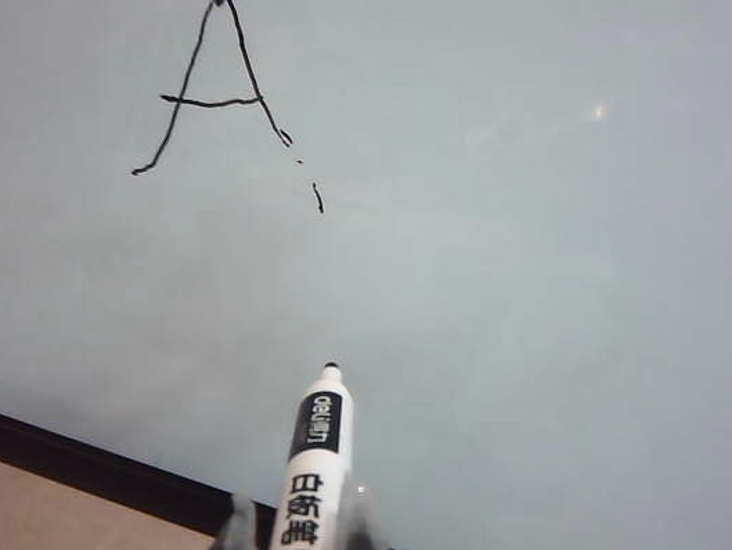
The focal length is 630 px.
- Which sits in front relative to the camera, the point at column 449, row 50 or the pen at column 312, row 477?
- The pen at column 312, row 477.
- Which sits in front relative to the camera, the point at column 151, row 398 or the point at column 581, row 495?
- The point at column 581, row 495.
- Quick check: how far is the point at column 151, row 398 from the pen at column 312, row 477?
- 34.3 centimeters.
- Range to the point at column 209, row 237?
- 35.8 centimeters.
